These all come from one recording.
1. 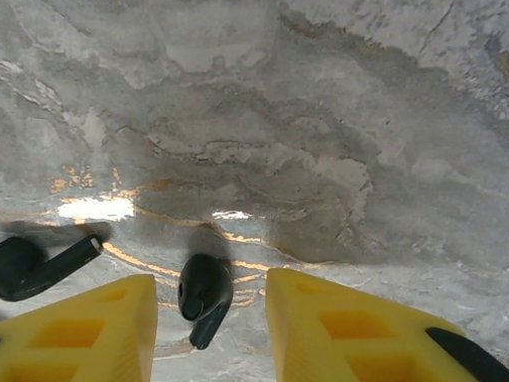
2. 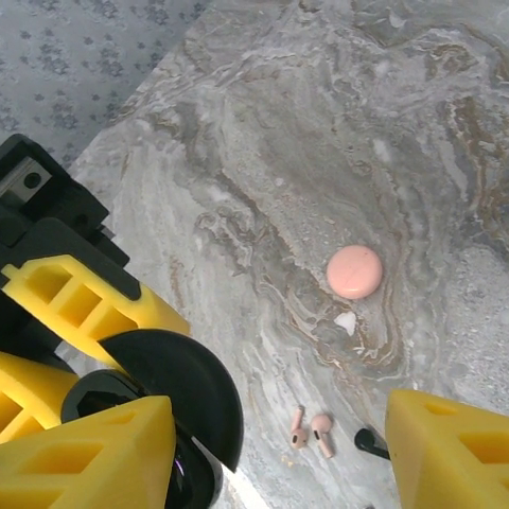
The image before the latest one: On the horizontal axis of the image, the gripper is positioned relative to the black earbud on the right.
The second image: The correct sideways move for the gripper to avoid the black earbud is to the left.
